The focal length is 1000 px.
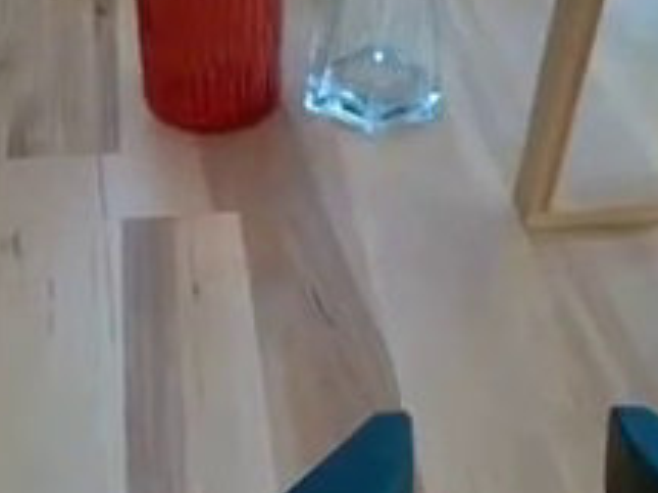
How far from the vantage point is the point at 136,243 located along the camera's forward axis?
1.232 feet

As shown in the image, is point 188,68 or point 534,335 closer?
point 534,335

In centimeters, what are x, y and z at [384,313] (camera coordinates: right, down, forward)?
(2.1, 2.4, 35.4)

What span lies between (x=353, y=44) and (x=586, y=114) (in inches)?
4.48

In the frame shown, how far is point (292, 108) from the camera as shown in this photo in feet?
1.449

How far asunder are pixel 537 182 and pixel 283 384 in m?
0.125

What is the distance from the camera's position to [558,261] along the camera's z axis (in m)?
0.378

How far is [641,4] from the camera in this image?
1.729ft

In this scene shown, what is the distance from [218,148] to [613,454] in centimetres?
33.5

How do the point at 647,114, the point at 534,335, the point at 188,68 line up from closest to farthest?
1. the point at 534,335
2. the point at 188,68
3. the point at 647,114

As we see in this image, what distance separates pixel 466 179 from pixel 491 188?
11 mm

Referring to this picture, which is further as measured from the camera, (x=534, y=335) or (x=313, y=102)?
(x=313, y=102)

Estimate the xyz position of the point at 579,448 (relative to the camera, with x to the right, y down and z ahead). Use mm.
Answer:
(82, 65, 314)

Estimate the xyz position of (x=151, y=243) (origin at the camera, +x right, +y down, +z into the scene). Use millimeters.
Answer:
(-64, -1, 376)

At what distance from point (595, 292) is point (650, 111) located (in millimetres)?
128

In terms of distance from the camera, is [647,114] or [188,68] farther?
[647,114]

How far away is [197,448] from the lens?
12.20 inches

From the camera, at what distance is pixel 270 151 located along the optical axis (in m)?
0.419

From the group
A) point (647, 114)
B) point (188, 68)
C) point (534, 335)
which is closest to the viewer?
point (534, 335)

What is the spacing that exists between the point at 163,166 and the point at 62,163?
0.129 ft

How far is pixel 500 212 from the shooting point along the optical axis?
39.7 cm

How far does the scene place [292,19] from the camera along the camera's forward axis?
49.5cm

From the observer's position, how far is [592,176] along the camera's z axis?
0.415 meters
